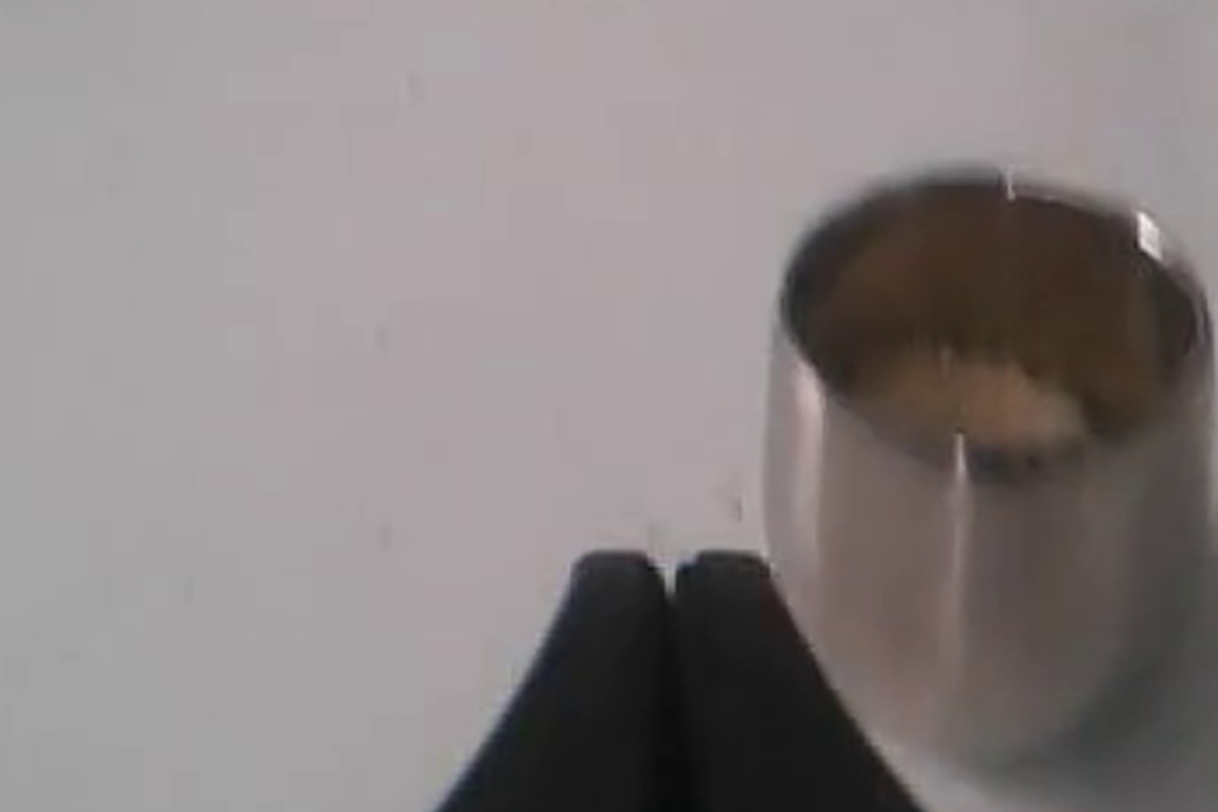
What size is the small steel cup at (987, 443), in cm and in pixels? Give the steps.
Physical span ~ 9.6 cm
Endpoints: (987, 173), (987, 761)
Span in the image = 761 - 173 = 588 px
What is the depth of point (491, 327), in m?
0.386
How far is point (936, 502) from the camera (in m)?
0.249
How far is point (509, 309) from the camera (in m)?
0.391
